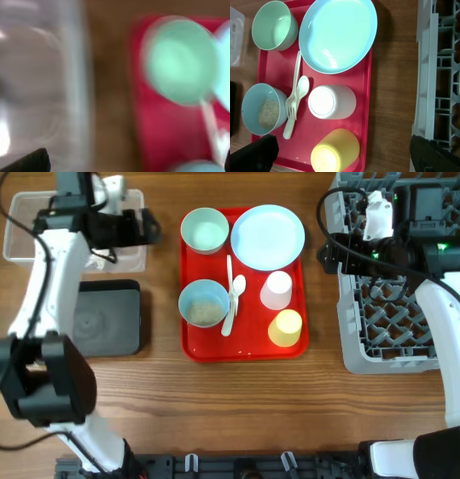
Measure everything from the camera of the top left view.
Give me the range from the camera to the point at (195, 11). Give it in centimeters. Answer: 31.0 cm or so.
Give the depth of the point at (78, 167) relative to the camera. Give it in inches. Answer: 9.5 in.
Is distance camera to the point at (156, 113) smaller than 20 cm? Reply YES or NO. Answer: NO
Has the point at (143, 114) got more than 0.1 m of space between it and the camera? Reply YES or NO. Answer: YES
